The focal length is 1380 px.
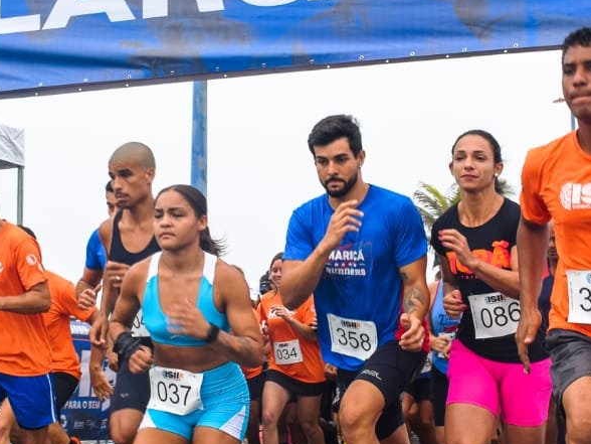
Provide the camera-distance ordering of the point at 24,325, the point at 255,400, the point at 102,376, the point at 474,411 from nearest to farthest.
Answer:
the point at 474,411
the point at 24,325
the point at 102,376
the point at 255,400

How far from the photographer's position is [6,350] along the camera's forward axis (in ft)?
26.5

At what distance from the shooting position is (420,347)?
5.91m

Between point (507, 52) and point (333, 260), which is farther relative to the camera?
point (507, 52)

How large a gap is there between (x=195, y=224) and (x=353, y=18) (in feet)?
20.4

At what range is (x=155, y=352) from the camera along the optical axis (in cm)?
571

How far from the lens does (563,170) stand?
5200 mm

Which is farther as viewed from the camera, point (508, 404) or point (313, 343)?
point (313, 343)

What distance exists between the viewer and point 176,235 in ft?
19.0

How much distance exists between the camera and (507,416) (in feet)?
22.0

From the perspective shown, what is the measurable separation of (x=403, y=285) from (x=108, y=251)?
2374mm

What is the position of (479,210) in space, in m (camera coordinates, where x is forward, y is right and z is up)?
(7.25, 0.96, 0.06)

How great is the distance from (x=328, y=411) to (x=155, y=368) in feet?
31.1

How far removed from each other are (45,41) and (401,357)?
7453 mm

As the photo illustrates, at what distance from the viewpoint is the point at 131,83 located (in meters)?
12.4

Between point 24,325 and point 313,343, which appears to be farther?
point 313,343

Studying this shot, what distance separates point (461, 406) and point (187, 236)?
1481 mm

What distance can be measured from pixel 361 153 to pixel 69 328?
14.4ft

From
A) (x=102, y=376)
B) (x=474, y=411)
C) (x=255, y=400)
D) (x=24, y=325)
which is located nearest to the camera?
(x=474, y=411)

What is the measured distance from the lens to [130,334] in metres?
5.88

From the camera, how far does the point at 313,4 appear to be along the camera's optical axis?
11.9m

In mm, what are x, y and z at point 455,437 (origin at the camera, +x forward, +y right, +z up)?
(6092, 695, -935)

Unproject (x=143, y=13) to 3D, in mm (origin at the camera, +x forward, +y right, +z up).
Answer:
(12379, -1380, 1887)
